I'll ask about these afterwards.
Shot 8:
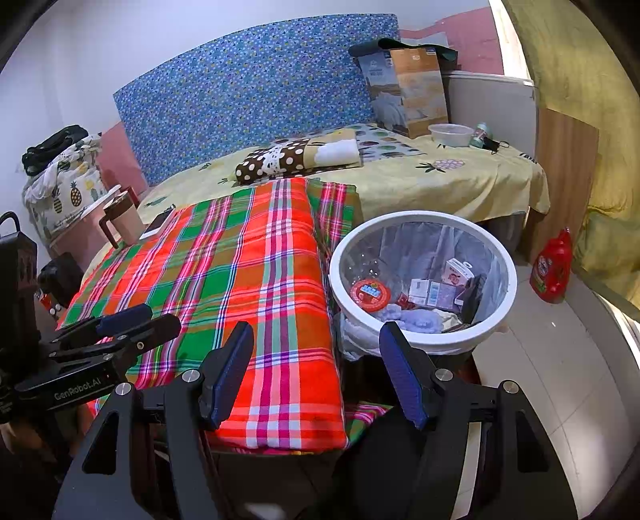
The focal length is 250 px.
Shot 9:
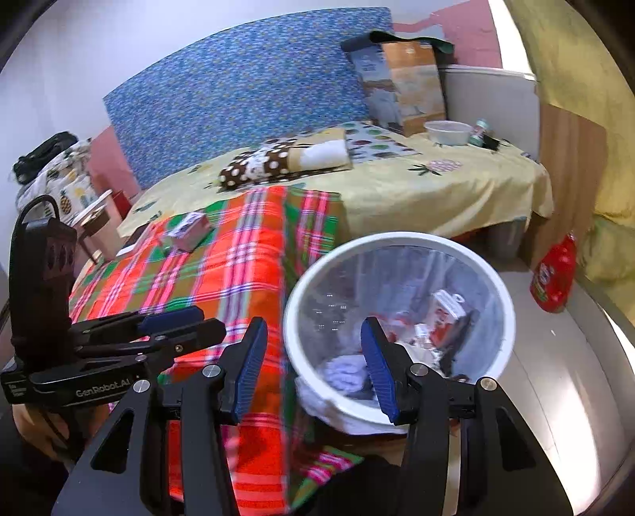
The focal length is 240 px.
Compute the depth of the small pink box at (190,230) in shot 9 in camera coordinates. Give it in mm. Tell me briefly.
Depth: 393 mm.

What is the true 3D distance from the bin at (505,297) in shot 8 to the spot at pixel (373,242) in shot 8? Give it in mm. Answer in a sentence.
That's roughly 216 mm.

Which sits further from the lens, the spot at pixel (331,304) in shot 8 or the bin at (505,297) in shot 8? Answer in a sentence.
The spot at pixel (331,304) in shot 8, it's more distant.

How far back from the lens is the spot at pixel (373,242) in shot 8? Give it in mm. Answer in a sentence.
It's 375 mm away.

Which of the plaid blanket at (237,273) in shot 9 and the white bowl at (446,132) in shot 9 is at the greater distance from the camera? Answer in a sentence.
That would be the white bowl.

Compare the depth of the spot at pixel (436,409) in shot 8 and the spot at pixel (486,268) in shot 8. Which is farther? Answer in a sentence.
The spot at pixel (486,268) in shot 8 is more distant.

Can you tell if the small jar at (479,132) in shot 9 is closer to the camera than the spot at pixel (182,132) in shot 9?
Yes.

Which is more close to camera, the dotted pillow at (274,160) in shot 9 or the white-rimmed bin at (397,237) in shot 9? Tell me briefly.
Closer: the white-rimmed bin

